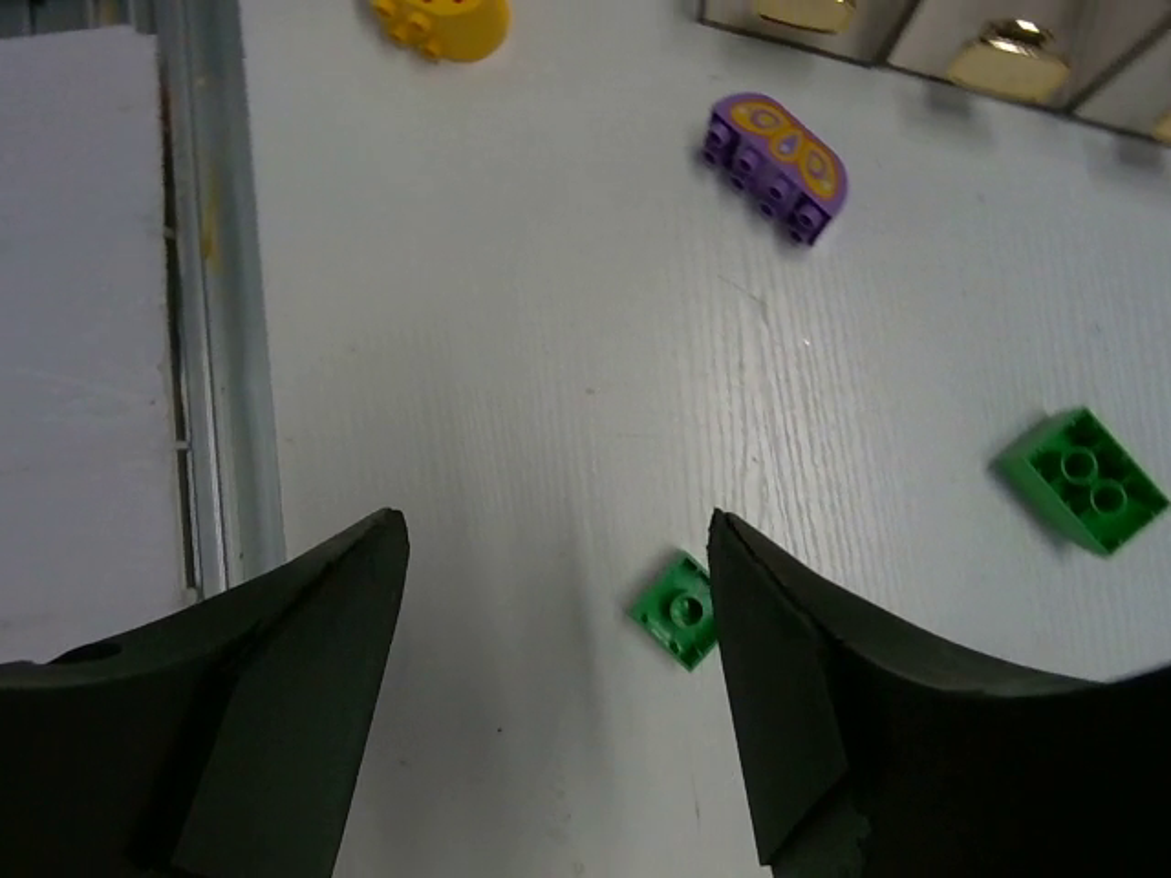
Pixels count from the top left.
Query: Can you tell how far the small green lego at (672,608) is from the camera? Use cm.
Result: 26.7 cm.
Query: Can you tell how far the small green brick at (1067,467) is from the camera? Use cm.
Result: 27.3 cm.
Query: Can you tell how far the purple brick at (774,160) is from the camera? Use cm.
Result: 26.7 cm.
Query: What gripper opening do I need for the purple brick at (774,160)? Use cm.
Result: 3.1 cm.
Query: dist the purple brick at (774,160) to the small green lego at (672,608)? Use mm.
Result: 172 mm.
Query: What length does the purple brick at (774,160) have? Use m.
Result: 0.062 m.
